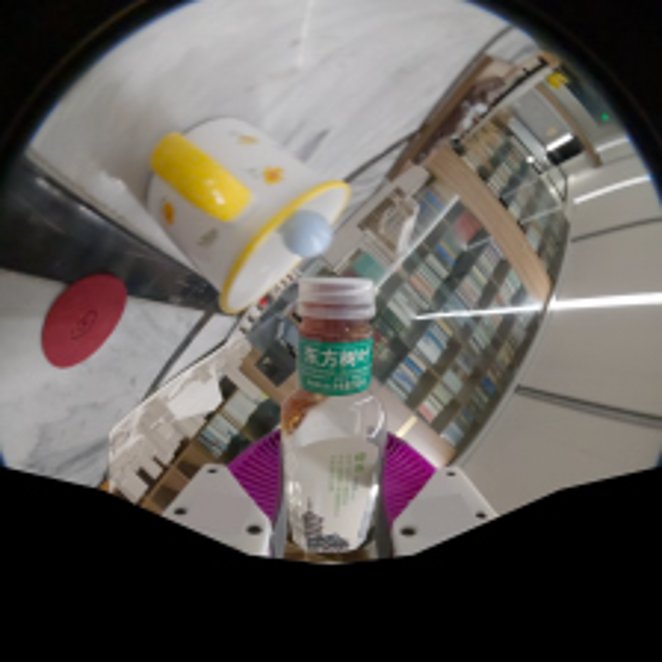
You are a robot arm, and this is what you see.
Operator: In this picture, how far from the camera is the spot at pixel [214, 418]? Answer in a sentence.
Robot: The spot at pixel [214, 418] lies at roughly 220.9 cm from the camera.
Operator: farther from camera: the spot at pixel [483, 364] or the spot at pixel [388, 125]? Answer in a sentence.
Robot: Comparing how far the spot at pixel [483, 364] and the spot at pixel [388, 125] are from the camera, the farther is the spot at pixel [483, 364].
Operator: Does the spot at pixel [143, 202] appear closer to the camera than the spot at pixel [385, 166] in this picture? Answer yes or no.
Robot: Yes.
